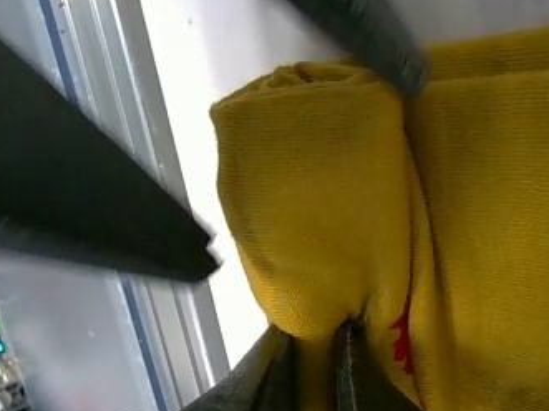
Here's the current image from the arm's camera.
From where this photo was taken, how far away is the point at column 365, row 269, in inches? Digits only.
5.2
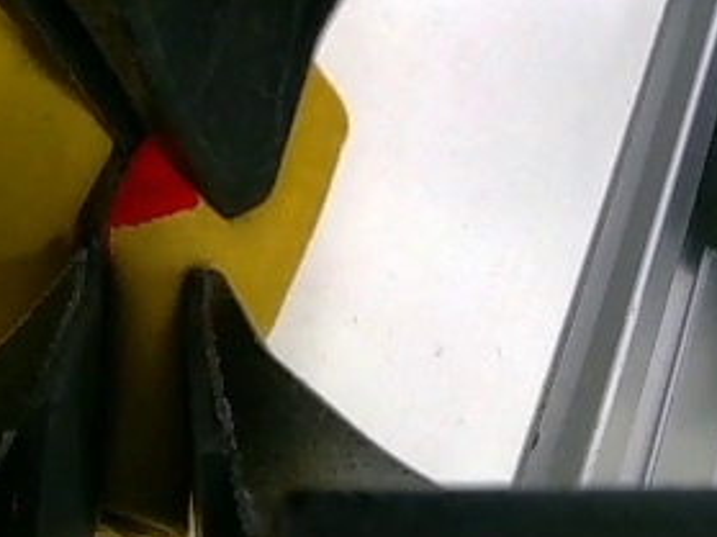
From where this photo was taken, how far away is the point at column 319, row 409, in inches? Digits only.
3.7
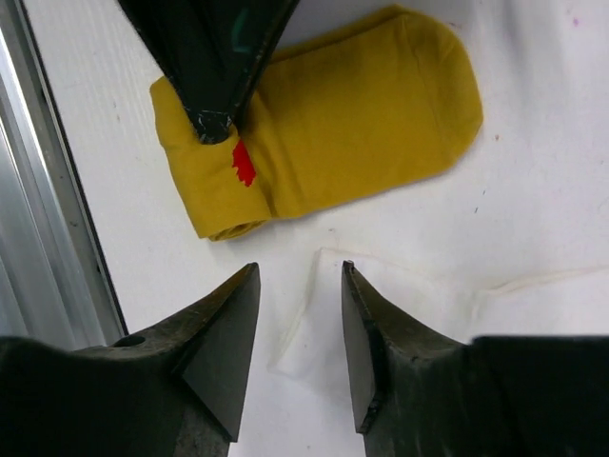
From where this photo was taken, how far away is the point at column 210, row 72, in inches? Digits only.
6.1
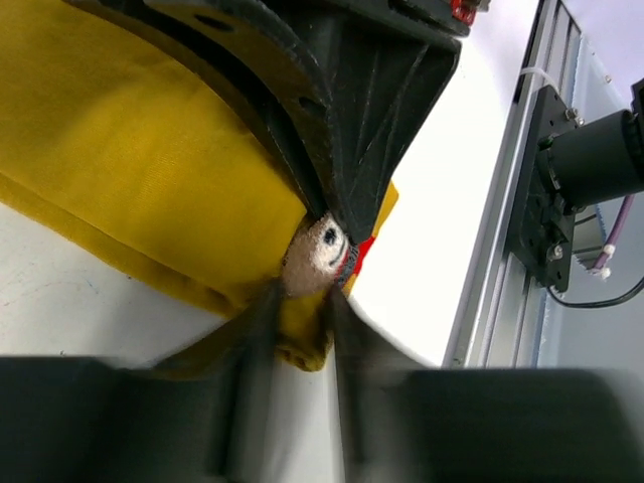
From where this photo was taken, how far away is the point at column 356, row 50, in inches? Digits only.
4.2
